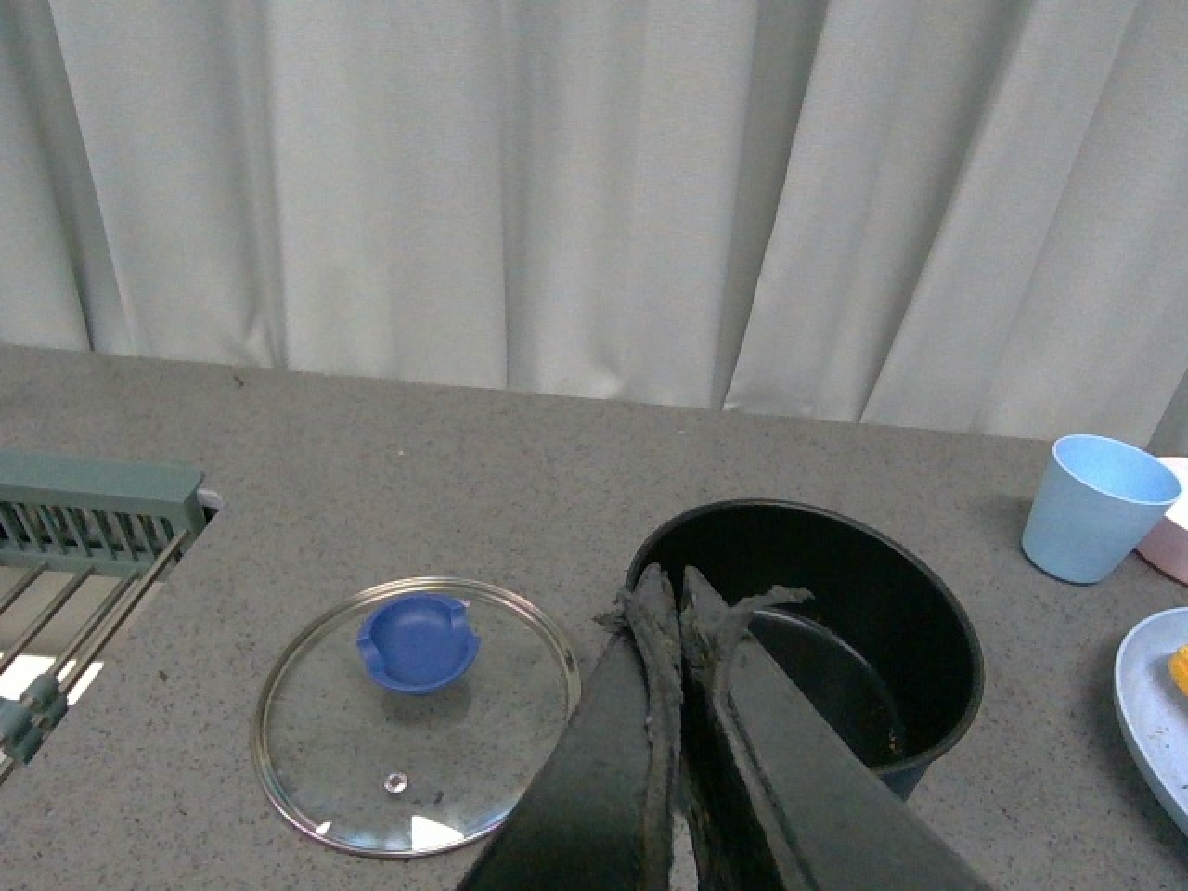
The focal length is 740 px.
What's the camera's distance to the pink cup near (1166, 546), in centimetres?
About 51.8 cm.
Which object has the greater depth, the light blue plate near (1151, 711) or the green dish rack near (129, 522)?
The green dish rack, I'd say.
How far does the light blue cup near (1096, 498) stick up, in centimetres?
It's 8.3 cm tall.
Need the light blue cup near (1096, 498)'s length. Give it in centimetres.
Roughly 10.3 cm.
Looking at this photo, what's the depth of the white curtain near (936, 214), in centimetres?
Roughly 57.4 cm.
